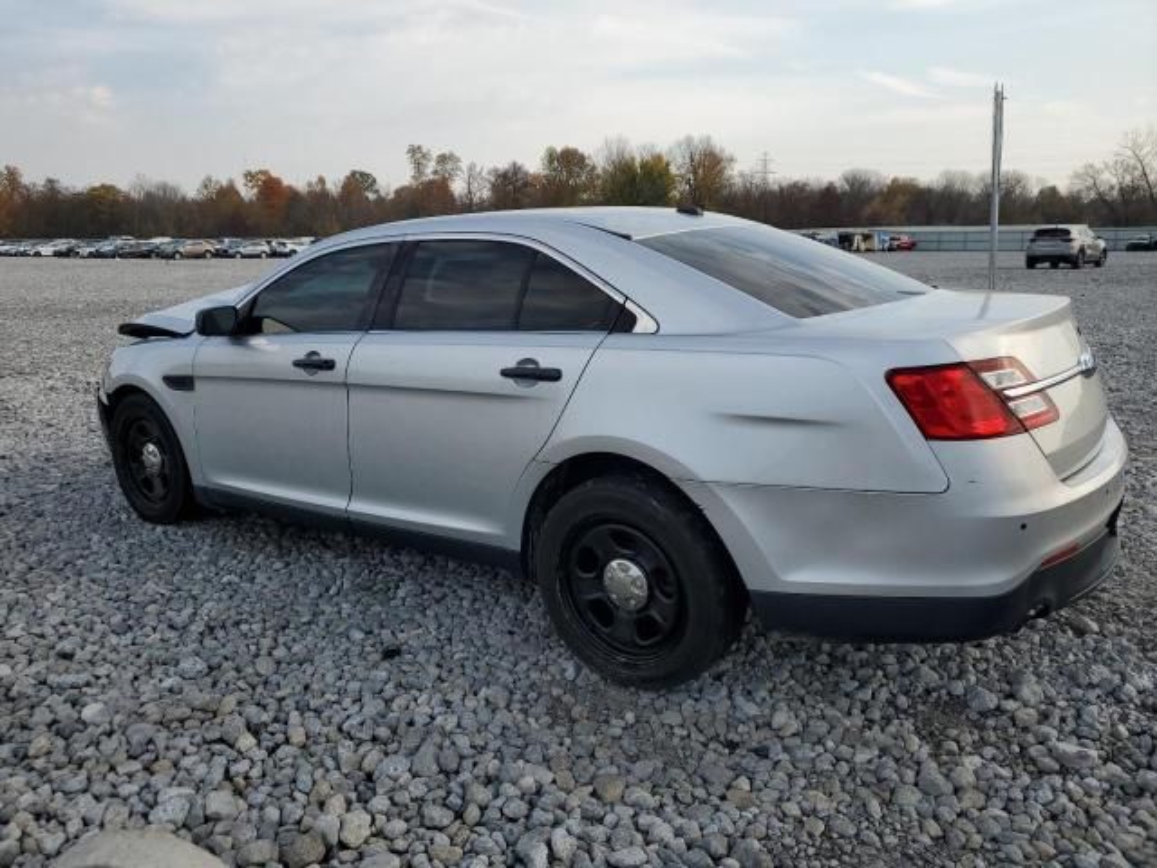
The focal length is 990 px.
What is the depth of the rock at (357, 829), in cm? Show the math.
Edge pixels: (355, 809), (355, 848)
Real size ≈ 10.5 cm
Apparent size = 848 - 809 = 39 px
Depth = focal length * real size / apparent size = 990 * 10.5 / 39 = 266.5 cm
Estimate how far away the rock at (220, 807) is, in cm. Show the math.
Edge pixels: (204, 806), (240, 806)
Real size ≈ 10.2 cm
Apparent size = 240 - 204 = 36 px
Depth = focal length * real size / apparent size = 990 * 10.2 / 36 = 280.5 cm
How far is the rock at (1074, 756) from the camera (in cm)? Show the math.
Edge pixels: (1049, 751), (1099, 761)
Real size ≈ 14.8 cm
Apparent size = sqrt((1099 - 1049)^2 + (761 - 751)^2) = 51 px
Depth = focal length * real size / apparent size = 990 * 14.8 / 51 = 287.3 cm
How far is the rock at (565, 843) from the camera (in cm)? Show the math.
Edge pixels: (563, 827), (564, 863)
Real size ≈ 9.3 cm
Apparent size = sqrt((564 - 563)^2 + (863 - 827)^2) = 36 px
Depth = focal length * real size / apparent size = 990 * 9.3 / 36 = 255.8 cm
